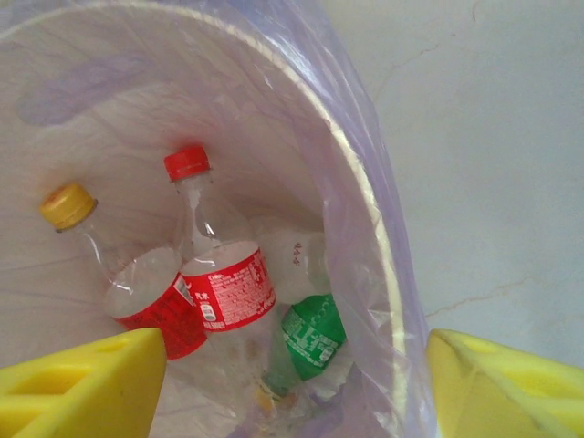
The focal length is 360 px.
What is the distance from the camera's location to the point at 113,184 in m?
0.260

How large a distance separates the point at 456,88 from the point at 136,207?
1.149ft

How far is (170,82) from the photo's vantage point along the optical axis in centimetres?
19.5

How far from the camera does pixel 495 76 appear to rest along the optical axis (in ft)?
1.253

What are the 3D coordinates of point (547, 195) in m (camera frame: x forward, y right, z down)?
(0.346, 0.251, -0.023)

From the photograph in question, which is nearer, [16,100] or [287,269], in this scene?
[16,100]

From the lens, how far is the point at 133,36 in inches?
6.47

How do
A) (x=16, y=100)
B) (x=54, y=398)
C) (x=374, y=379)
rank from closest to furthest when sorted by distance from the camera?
(x=54, y=398) < (x=374, y=379) < (x=16, y=100)

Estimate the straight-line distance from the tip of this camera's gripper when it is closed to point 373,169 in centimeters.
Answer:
5.4

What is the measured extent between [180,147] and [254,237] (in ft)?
0.284

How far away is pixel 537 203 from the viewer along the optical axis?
348 mm

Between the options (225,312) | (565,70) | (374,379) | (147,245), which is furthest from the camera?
(565,70)

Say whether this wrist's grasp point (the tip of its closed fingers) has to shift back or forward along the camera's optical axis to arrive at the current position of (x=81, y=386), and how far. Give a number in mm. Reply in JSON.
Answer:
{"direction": "back", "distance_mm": 30}

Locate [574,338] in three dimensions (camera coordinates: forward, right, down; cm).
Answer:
(31.8, 25.4, 10.7)

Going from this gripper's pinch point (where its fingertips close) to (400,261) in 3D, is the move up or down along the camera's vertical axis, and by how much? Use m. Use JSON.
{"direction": "up", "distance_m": 0.022}

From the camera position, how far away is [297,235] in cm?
30.3

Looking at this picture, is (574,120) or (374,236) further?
(574,120)

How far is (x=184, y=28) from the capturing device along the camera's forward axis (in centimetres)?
14.1

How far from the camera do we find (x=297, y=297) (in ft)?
1.034

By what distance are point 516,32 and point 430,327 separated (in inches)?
12.94

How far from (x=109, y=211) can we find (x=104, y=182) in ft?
0.082

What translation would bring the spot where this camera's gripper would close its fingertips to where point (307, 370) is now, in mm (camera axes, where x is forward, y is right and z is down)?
(255, 16, 115)

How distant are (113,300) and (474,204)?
34.5 cm

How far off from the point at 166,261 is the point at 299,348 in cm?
15.3

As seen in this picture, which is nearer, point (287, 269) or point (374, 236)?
point (374, 236)

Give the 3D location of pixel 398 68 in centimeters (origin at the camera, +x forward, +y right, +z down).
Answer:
(41.6, 12.6, -17.5)

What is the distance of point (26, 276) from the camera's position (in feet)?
0.829
